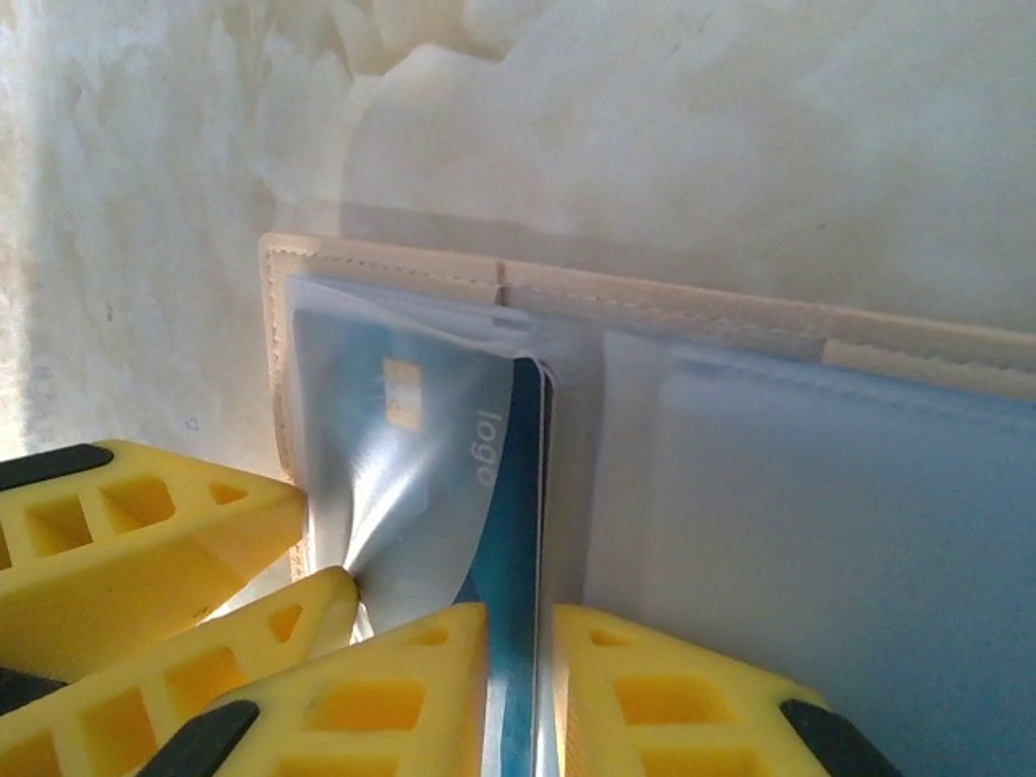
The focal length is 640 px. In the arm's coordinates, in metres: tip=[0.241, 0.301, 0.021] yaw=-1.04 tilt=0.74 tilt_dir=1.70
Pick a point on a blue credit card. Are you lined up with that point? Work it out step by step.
Blue credit card: pixel (526, 488)
Spot straight below the gripper: (545, 620)
Offset right in the image ≈ -0.003 m
Offset up in the image ≈ 0.020 m
Image right, in the arm's axes = (cos(yaw), sin(yaw)) = (cos(-1.04), sin(-1.04)) = (0.506, -0.862)
Image up, in the arm's axes = (-sin(yaw), cos(yaw)) = (0.862, 0.506)
Move = offset right × image right + offset up × image up = -0.003 × (0.506, -0.862) + 0.020 × (0.862, 0.506) = (0.016, 0.013) m
Goal = tip + move = (0.241, 0.301) + (0.016, 0.013) = (0.257, 0.314) m
Distance to move = √(0.016² + 0.013²) = 0.021 m
Lined up (within 0.02 m)? 0.021 ≥ 0.02, so no
